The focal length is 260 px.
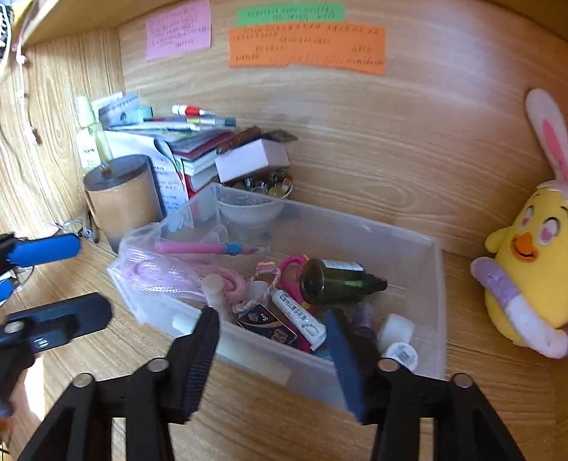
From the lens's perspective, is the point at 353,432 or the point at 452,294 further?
the point at 452,294

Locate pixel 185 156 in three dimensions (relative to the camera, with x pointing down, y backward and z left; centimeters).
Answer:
(-9.0, -29.1, 11.6)

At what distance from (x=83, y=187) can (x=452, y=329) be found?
0.609 metres

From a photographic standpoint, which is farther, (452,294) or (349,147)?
(349,147)

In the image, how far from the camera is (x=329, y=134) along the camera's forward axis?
32.1 cm

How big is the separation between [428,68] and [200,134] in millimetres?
280

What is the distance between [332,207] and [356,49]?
0.221 metres

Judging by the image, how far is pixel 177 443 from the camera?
13.6 centimetres

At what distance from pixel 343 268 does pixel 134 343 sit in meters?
0.211

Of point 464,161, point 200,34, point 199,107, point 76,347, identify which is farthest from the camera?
point 199,107

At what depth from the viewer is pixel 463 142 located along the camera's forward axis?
24.7cm

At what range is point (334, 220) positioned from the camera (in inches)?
10.19

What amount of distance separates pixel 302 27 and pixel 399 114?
0.157m

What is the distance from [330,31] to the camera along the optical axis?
24.3 cm

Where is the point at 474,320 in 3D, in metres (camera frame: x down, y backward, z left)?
(0.096, -0.228, -0.218)

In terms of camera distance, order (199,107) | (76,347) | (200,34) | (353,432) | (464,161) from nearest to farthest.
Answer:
(353,432)
(76,347)
(464,161)
(200,34)
(199,107)

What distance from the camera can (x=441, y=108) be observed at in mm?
240

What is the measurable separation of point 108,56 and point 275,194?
1.408ft

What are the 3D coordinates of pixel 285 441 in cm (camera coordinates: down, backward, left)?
(15.3, -14.6, -0.3)

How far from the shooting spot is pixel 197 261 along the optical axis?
0.207m

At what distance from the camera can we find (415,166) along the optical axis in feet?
0.959

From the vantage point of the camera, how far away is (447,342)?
21.1 centimetres

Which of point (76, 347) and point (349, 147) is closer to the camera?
point (76, 347)
